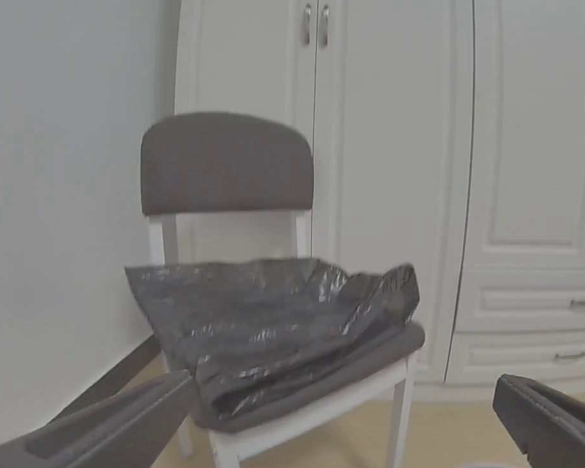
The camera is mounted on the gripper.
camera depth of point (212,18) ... 80.0 centimeters
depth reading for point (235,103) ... 83.6 centimeters
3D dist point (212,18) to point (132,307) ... 93.0 centimeters
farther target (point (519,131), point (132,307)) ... Point (132,307)
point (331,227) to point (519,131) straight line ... 54.5 centimeters
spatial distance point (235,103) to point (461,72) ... 58.3 centimeters
